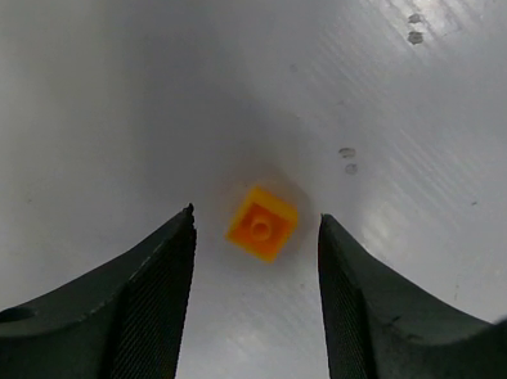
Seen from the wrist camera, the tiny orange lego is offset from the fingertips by 0.1 in right.
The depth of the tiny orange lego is 6.0 in.
